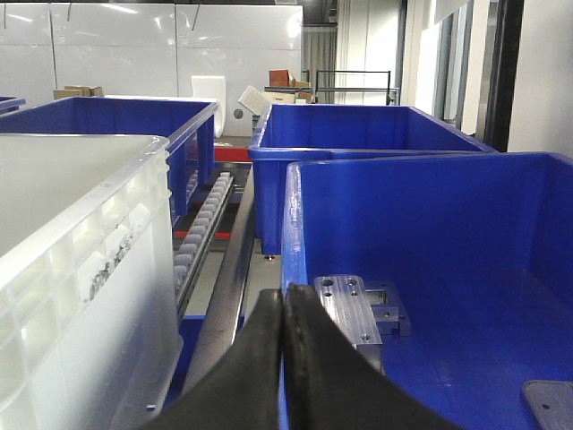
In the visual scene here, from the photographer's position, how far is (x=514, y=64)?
2.921 ft

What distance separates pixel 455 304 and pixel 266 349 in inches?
21.11

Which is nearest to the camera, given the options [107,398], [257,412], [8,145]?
[257,412]

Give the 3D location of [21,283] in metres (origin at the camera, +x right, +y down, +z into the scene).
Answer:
(-0.107, 0.033, 0.179)

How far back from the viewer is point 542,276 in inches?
23.31

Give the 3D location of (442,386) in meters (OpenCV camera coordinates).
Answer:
(0.149, 0.182, 0.439)

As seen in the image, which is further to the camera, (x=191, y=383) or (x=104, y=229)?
(x=191, y=383)

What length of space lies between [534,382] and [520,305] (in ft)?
0.491

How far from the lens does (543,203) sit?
0.591 metres

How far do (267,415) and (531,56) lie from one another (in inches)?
37.67

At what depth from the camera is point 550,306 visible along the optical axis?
1.818ft

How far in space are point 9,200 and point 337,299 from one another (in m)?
0.341

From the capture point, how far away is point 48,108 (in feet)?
3.000

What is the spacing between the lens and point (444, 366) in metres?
0.464

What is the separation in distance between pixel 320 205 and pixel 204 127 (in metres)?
0.492

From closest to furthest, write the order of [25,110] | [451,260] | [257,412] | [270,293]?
[257,412], [270,293], [451,260], [25,110]

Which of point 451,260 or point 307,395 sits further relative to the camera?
point 451,260

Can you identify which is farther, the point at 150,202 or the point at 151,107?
the point at 151,107

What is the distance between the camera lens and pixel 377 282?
1.940 ft

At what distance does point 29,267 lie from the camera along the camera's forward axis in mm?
183

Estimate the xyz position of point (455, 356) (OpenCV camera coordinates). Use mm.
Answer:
(174, 166, 476)

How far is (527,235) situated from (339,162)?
277mm

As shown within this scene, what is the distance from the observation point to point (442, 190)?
1.967 ft
